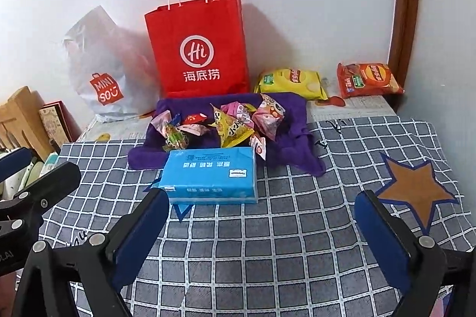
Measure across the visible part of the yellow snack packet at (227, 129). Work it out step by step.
Actual size ~ 5.1 cm
Edge pixels: (220, 142), (234, 118)
Size in pixels = sqrt((234 - 220)**2 + (142 - 118)**2) = 28 px
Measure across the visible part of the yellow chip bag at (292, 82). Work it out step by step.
Actual size ~ 17.0 cm
Edge pixels: (259, 79), (322, 86)
Size in pixels = sqrt((322 - 259)**2 + (86 - 79)**2) = 63 px
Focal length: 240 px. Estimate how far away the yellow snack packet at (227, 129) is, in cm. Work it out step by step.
Distance = focal length * actual size / size in pixels = 240 * 5.1 / 28 = 43.7 cm
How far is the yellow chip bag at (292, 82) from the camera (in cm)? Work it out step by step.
Distance = focal length * actual size / size in pixels = 240 * 17.0 / 63 = 64.8 cm
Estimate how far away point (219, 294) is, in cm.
25.3
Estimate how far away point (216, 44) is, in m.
0.525
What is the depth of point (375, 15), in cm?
59.4
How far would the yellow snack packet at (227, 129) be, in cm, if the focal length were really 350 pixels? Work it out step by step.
Distance = focal length * actual size / size in pixels = 350 * 5.1 / 28 = 63.7 cm
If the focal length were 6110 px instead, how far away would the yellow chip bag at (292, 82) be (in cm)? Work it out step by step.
Distance = focal length * actual size / size in pixels = 6110 * 17.0 / 63 = 1648.7 cm
